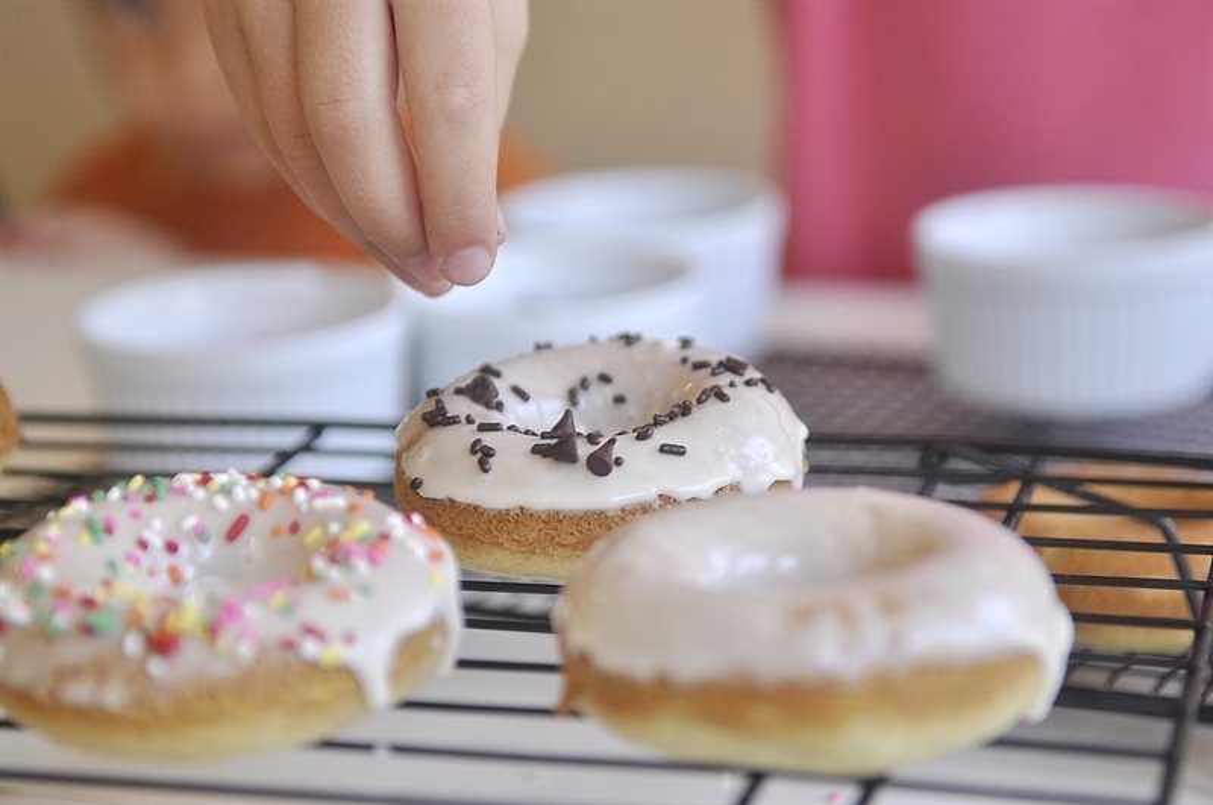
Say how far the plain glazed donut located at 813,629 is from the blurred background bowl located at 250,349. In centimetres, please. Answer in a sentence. The distance separating the plain glazed donut located at 813,629 and the blurred background bowl located at 250,349 is roughly 25.4 cm.
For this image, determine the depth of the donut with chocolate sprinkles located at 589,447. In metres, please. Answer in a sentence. Along the camera's viewing axis, the donut with chocolate sprinkles located at 589,447 is 0.393 m out.
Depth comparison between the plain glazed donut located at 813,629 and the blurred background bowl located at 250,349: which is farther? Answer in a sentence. Out of the plain glazed donut located at 813,629 and the blurred background bowl located at 250,349, the one further from the camera is the blurred background bowl.
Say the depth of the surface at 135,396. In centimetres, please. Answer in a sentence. The surface at 135,396 lies at roughly 53.9 cm from the camera.
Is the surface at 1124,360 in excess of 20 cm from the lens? Yes
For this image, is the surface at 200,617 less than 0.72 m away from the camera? Yes
